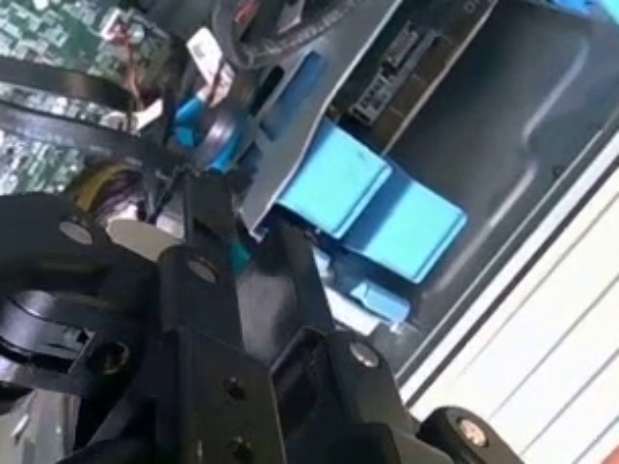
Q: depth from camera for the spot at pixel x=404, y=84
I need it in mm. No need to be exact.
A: It's about 230 millimeters away.
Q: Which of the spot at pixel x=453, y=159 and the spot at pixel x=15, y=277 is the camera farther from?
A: The spot at pixel x=453, y=159 is deeper.
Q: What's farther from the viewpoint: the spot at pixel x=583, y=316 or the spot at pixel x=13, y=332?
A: I think the spot at pixel x=583, y=316.
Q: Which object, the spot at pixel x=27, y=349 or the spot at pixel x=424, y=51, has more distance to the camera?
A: the spot at pixel x=424, y=51
